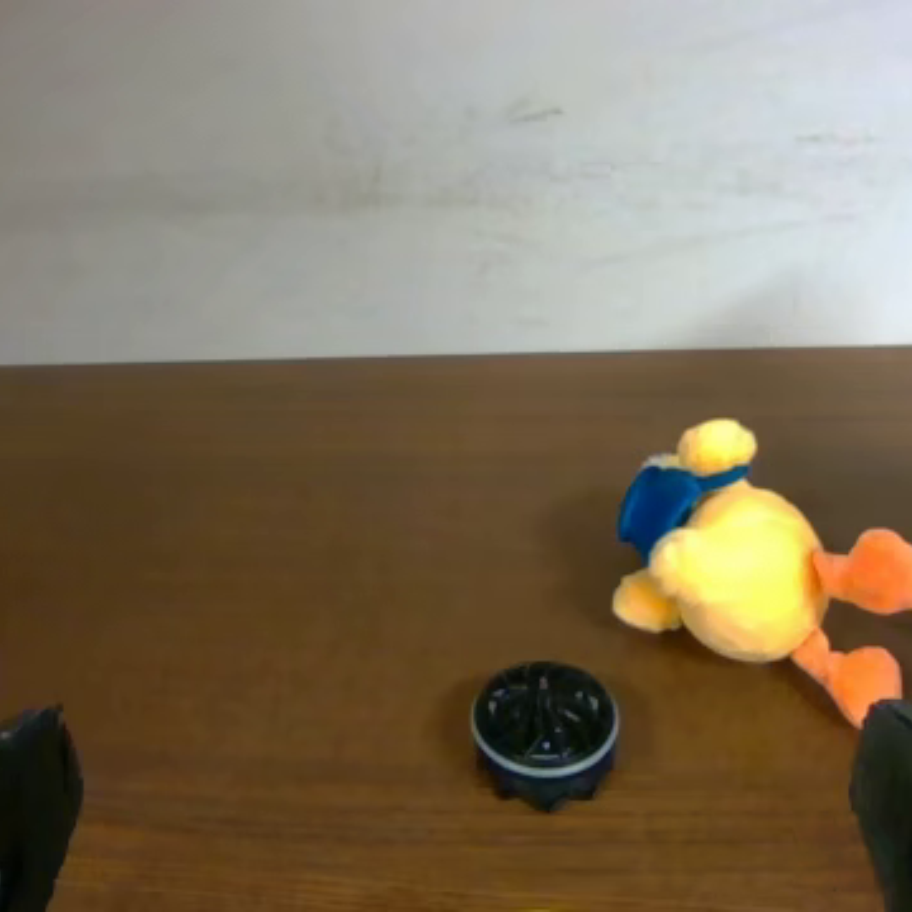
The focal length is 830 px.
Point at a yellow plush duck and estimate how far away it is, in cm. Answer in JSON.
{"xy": [741, 578], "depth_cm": 30.5}
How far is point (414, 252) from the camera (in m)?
0.59
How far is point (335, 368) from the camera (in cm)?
62.7
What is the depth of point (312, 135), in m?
0.56
